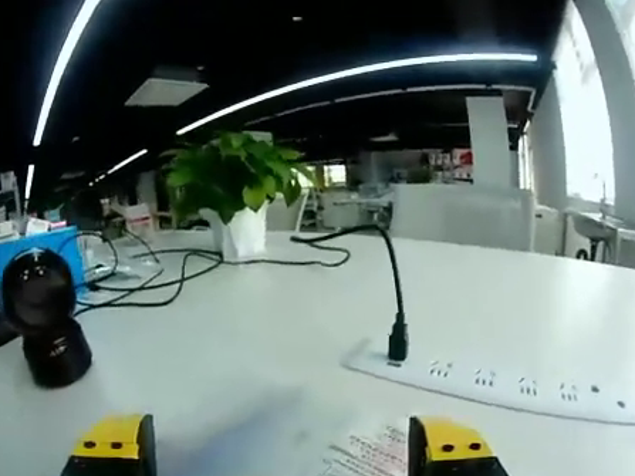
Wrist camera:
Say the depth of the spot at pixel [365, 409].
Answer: 19 cm
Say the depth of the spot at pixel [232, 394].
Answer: 21 cm
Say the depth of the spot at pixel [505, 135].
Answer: 415 cm
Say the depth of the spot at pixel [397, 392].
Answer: 21 cm
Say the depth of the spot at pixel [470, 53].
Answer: 276 cm
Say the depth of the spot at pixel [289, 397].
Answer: 21 cm
